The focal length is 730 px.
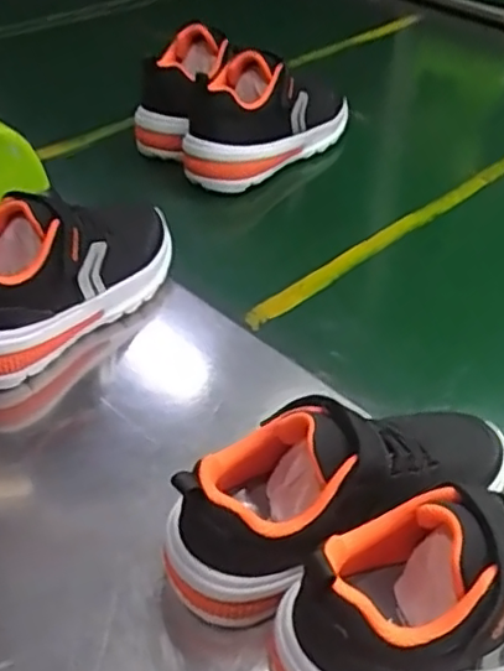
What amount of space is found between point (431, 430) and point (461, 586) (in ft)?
0.363

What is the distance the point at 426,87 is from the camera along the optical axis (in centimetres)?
118.3

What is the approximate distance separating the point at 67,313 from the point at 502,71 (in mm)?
931

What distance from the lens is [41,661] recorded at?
0.370 metres

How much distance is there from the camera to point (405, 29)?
112.4 cm

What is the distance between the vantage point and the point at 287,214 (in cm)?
80.9

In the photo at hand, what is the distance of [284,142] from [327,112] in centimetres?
8.5

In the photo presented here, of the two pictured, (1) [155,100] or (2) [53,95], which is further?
(2) [53,95]

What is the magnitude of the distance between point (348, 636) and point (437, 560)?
58 millimetres

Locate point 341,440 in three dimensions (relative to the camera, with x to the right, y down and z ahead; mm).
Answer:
(43, 50, 341)

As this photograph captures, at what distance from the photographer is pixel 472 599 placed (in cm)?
29.0

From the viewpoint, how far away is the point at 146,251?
0.566m

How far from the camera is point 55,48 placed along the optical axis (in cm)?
106.8

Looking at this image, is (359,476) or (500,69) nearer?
(359,476)

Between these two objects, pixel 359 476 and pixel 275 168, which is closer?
pixel 359 476

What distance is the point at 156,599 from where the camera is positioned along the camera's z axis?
0.392 meters

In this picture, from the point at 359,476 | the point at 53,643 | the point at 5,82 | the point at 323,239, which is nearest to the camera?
the point at 359,476

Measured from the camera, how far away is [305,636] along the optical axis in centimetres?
31.1

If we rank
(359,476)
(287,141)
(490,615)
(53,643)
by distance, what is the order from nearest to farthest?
(490,615) < (359,476) < (53,643) < (287,141)

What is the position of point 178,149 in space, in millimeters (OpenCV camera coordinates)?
(-72, -188, 750)

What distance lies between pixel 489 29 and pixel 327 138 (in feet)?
1.648

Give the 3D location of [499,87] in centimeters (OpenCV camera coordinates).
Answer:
(40.7, -40.6, 116.9)

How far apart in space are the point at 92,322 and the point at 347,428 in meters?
0.249
